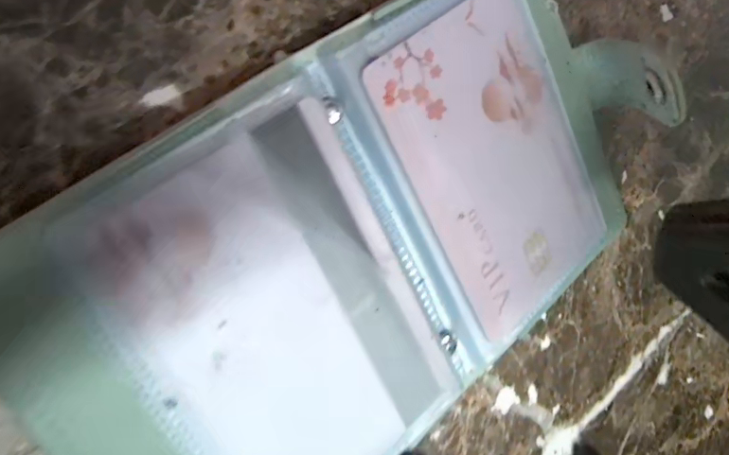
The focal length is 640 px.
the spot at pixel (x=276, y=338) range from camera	15.8 cm
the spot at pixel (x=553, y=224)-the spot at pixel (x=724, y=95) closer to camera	The spot at pixel (x=553, y=224)
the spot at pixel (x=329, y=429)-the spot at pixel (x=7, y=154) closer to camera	The spot at pixel (x=7, y=154)
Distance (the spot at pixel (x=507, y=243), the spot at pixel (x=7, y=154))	12.2 cm
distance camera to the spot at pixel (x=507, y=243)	18.7 cm
